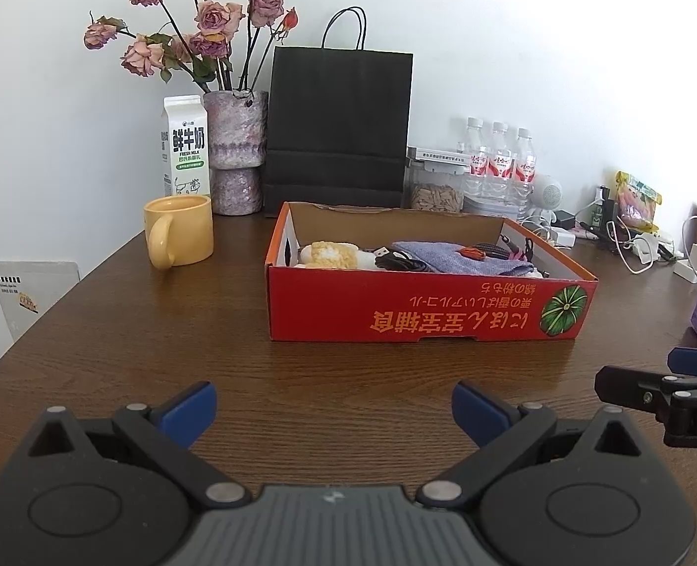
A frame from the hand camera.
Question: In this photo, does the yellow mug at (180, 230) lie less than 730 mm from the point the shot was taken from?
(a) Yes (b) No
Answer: (a) Yes

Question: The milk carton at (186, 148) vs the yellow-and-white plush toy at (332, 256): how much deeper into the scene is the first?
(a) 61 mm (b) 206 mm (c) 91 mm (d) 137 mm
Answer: (b) 206 mm

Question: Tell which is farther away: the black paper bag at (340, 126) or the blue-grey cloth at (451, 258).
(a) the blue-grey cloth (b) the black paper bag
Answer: (b) the black paper bag

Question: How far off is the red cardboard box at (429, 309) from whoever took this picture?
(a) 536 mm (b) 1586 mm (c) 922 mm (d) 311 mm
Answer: (d) 311 mm

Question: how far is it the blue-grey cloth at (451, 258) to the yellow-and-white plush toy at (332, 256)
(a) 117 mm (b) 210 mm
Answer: (a) 117 mm

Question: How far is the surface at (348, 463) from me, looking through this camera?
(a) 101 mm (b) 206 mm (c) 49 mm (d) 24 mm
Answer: (b) 206 mm

